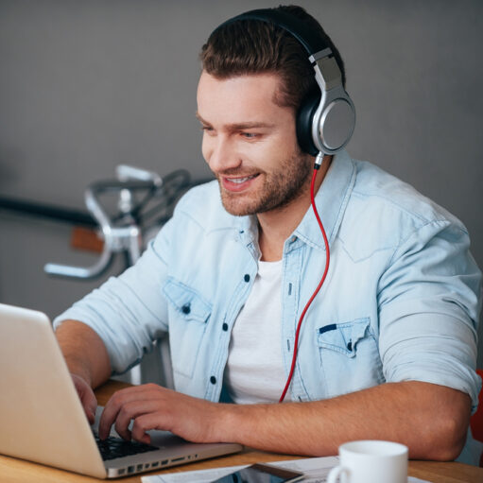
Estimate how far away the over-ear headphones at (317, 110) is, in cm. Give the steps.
Endpoints: (257, 9), (342, 150)
True size ≈ 21.8 cm
Size in the image = √((342 - 257)² + (150 - 9)²) = 165 px
Focal length ≈ 3110 px
Depth = focal length · true size / size in the image = 3110 · 21.8 / 165 = 410.9 cm
